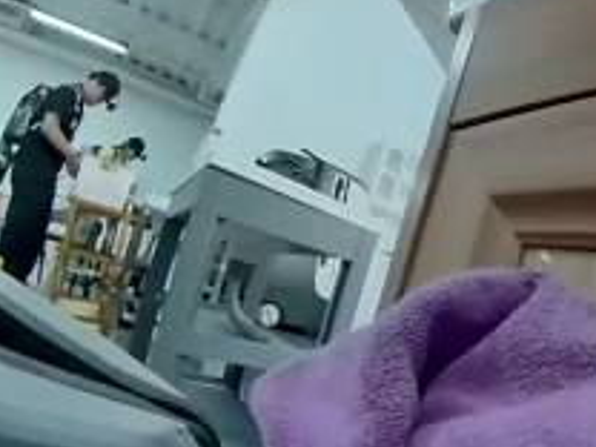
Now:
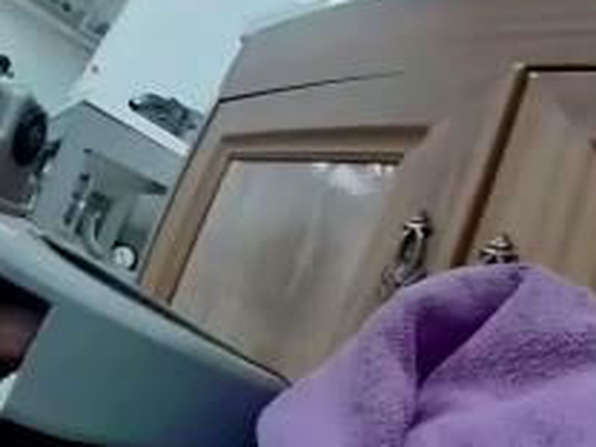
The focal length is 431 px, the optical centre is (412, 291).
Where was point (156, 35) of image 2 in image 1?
[272, 94]
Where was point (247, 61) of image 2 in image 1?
[498, 47]
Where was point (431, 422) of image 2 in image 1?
moved
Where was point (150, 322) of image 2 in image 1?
moved
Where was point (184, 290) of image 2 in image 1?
out of view
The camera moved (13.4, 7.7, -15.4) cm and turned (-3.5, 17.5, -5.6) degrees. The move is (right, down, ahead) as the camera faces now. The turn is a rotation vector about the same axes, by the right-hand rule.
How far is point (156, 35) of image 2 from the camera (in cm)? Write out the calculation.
In image 1: (272, 94)
Lens distortion: too large to triangulate
Depth by eye ~ 256.3 cm
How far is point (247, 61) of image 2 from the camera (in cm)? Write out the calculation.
In image 1: (498, 47)
Lens distortion: too large to triangulate
Depth by eye ~ 32.9 cm
